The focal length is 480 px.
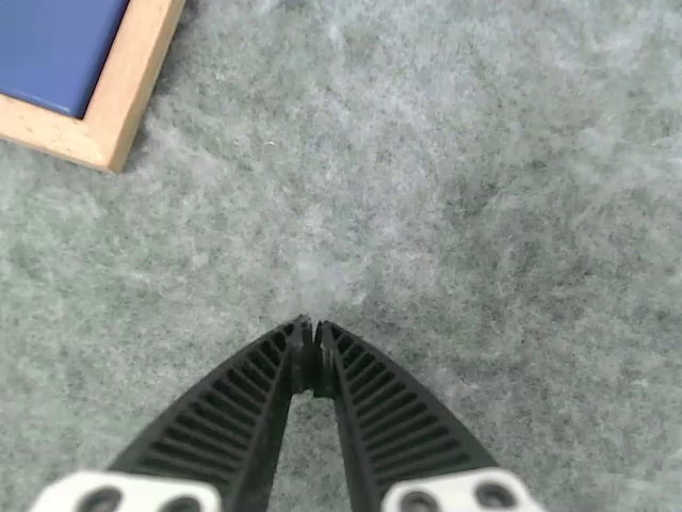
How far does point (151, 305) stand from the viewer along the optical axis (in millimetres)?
130

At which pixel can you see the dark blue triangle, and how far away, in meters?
(53, 48), 0.125 meters

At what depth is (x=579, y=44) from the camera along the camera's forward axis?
0.15 m

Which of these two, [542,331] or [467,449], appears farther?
[542,331]

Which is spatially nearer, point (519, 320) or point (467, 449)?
point (467, 449)

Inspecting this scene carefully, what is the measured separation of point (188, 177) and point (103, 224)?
1.00 inches

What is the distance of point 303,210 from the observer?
5.44 inches

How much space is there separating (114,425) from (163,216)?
5.6 cm

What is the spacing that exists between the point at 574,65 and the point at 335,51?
0.253ft

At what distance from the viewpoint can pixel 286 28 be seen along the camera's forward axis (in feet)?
0.47

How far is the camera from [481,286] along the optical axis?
0.14 meters

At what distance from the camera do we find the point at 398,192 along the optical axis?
0.468 ft

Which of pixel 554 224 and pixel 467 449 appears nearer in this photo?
pixel 467 449

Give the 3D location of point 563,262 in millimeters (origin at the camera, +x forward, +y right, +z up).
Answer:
(148, 65, -2)

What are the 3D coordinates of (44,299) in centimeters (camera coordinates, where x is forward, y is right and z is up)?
(12.6, -8.0, -1.1)

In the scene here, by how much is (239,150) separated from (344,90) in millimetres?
36

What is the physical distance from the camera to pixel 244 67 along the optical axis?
0.458ft

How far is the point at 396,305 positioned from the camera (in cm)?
13.9
